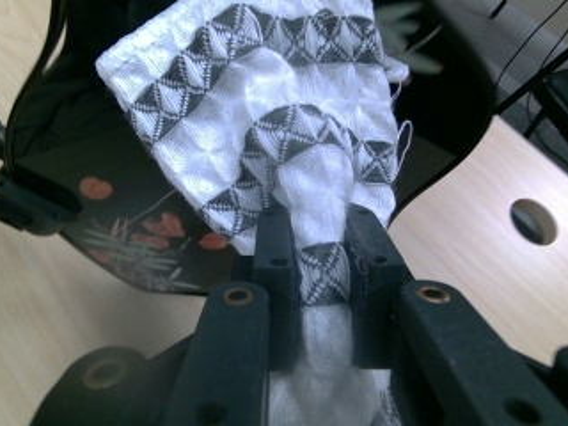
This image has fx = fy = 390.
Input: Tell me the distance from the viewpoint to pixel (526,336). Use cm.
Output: That's 32.2 cm.
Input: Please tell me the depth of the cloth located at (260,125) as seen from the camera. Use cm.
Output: About 9.4 cm.
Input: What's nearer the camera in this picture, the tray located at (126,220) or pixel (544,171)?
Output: The tray located at (126,220) is in front.
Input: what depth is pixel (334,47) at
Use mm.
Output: About 103 mm from the camera.
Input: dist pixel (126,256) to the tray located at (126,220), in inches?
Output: Somewhere around 1.5 in.
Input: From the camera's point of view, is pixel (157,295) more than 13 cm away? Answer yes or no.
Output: yes
